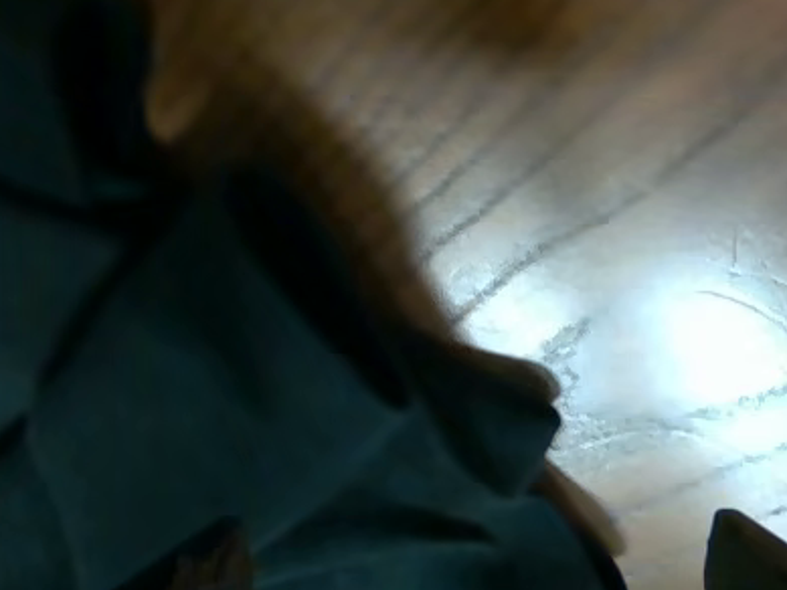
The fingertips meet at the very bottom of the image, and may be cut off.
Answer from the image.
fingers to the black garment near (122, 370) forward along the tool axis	3 centimetres
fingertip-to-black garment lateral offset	left by 6 centimetres
